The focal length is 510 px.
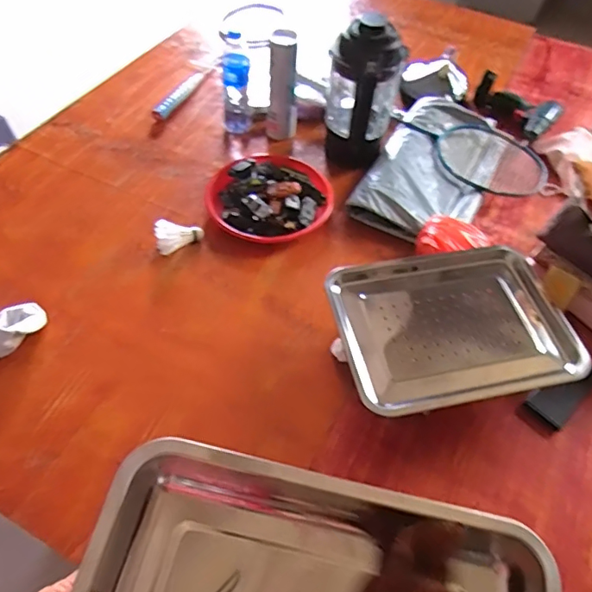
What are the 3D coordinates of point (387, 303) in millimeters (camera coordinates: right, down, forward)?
(146, 12, 826)

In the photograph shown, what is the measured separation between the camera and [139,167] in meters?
1.13

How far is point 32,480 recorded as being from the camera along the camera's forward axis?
0.71 m

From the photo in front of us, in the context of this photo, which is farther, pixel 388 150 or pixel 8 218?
pixel 388 150

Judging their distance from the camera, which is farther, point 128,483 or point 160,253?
point 160,253

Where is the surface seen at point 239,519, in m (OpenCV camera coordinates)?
(-0.105, 0.417, 0.958)

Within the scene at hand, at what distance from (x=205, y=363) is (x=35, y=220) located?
48.3 cm

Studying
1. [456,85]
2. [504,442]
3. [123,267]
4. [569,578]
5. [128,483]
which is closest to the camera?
[128,483]

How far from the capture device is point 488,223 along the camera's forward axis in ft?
3.49

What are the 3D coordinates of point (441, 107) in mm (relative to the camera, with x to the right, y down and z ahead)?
(355, -460, 1254)

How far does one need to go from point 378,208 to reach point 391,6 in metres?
0.98

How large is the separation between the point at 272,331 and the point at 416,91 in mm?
822

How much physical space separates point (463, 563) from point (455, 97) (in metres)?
1.17

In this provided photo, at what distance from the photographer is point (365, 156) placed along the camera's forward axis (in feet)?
3.67

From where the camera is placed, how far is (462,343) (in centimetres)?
77.7

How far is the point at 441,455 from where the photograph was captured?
766 millimetres

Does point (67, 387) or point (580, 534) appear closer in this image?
point (580, 534)

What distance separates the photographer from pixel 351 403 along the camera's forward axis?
2.637 ft

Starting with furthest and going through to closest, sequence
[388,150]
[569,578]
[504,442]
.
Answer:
1. [388,150]
2. [504,442]
3. [569,578]

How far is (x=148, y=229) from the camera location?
1021mm

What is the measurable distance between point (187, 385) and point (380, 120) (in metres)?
0.67

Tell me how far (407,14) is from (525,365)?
1299 mm

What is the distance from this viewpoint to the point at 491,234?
104.9 centimetres
